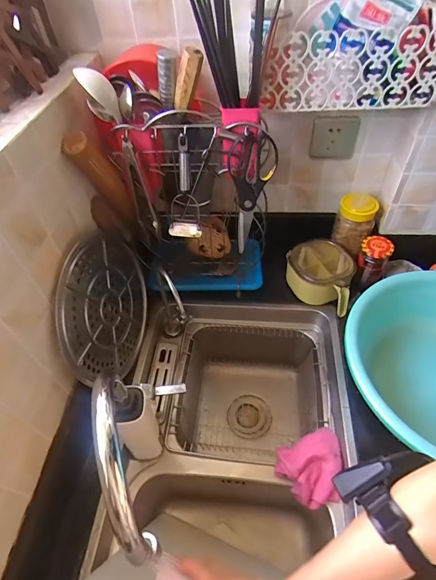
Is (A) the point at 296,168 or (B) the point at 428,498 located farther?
(A) the point at 296,168

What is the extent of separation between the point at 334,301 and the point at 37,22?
0.776m

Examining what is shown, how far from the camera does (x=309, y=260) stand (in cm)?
81.4

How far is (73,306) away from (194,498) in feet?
1.622

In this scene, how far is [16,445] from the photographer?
1.488ft

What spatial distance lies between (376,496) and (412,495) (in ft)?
0.146

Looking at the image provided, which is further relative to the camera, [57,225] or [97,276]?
[97,276]

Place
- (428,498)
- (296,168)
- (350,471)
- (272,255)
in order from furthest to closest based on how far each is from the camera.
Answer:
(272,255) > (296,168) > (350,471) > (428,498)

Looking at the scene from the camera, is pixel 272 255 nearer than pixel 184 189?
No

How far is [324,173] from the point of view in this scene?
79.4 cm

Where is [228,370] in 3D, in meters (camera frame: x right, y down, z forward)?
(0.028, 0.213, 0.909)

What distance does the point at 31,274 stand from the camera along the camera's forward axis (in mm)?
464

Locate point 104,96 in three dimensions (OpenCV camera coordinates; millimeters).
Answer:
(-174, -296, 526)

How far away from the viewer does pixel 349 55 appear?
519 millimetres

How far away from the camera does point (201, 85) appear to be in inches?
22.13

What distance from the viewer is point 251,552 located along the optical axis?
2.284 feet

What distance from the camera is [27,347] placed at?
46.7cm

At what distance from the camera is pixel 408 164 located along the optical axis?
0.660 m

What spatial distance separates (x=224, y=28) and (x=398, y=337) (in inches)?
24.96

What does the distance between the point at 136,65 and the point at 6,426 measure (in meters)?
0.547

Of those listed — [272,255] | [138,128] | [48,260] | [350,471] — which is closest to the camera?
[350,471]

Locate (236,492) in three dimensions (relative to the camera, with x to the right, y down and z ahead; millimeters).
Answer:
(40, 432, 732)

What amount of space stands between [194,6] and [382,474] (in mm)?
636
